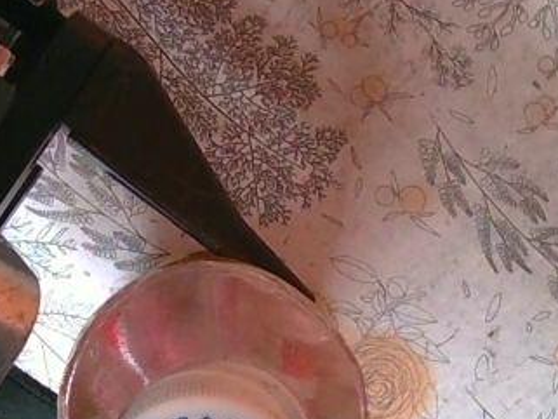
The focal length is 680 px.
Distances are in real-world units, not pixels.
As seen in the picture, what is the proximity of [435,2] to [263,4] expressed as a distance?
0.07m

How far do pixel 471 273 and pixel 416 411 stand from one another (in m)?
0.06

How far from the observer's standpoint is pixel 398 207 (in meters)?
0.28

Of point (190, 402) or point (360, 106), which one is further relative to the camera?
point (360, 106)

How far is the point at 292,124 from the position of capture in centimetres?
28.1

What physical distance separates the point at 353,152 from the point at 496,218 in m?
0.06

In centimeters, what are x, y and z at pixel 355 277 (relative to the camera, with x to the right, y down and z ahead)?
(3.0, 2.8, 28.2)

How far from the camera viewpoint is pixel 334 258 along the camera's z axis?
28.1cm

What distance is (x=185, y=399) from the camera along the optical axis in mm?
85

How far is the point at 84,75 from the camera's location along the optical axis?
134mm

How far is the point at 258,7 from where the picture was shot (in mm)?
282

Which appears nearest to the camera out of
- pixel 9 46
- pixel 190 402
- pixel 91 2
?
pixel 190 402

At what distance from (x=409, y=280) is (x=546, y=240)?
0.06 m

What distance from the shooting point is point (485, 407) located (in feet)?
0.94

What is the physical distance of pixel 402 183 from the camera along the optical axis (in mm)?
285

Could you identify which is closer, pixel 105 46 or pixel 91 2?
pixel 105 46

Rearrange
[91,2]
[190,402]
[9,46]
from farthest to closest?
[91,2]
[9,46]
[190,402]

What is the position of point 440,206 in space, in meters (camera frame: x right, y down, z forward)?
(0.065, -0.001, 0.286)

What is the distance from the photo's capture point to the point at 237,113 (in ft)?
0.92

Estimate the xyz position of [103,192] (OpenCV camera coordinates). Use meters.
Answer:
(-0.073, -0.007, 0.274)

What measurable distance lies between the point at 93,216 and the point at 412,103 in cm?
13.9

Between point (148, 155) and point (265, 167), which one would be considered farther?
point (265, 167)

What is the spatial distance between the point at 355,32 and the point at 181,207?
166mm
